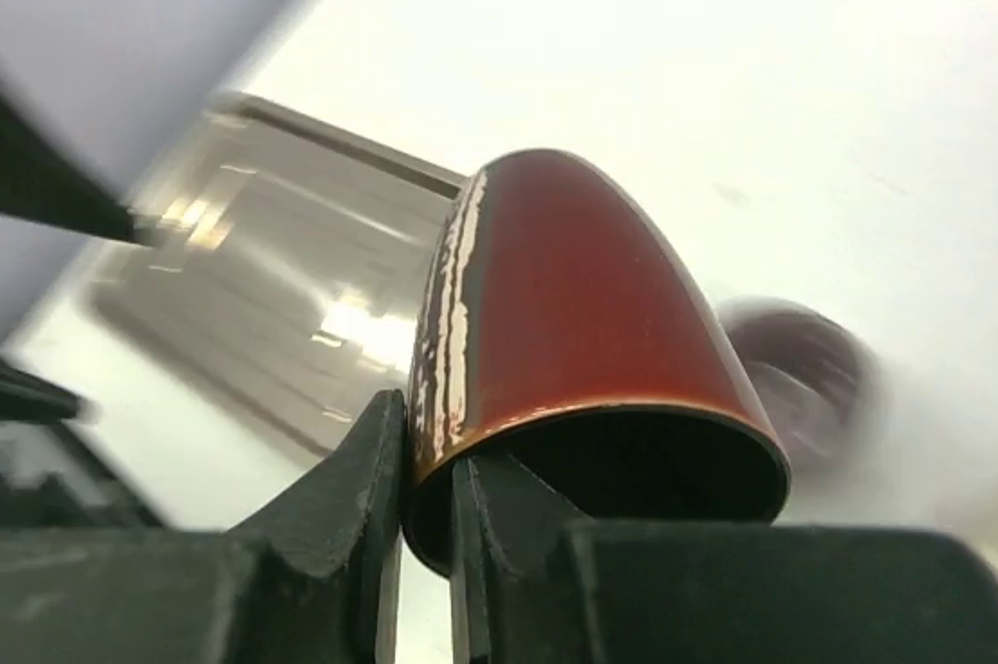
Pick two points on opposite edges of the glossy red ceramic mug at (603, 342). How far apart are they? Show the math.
Actual size ≈ 5.6 cm
Opposite edges: (412, 373), (717, 324)
Apparent size = √((717 − 412)² + (373 − 324)²) = 309 px
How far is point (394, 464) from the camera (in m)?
0.106
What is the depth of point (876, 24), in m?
0.531
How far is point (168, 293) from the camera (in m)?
0.647
